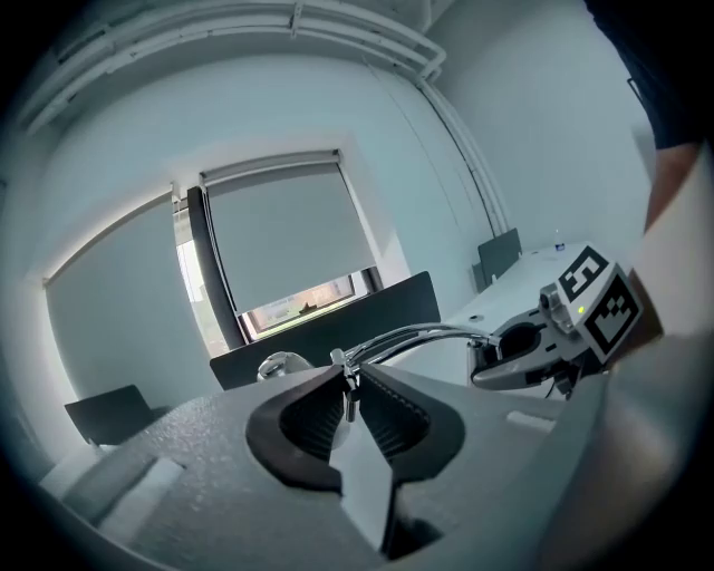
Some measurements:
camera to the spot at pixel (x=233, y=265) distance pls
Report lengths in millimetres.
The range from the camera to the spot at pixel (x=233, y=265) is 617 mm.

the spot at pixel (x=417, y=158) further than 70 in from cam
nope

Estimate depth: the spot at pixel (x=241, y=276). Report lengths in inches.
Along the camera's viewing axis, the spot at pixel (x=241, y=276) is 24.7 in out.

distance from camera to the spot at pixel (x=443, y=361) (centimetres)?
From the viewpoint of this photo, the spot at pixel (x=443, y=361) is 47.1 cm away.

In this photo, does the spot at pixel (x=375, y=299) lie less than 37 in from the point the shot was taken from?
yep

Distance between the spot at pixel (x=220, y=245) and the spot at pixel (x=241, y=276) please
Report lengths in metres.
The spot at pixel (x=220, y=245) and the spot at pixel (x=241, y=276) are 0.166 m apart.

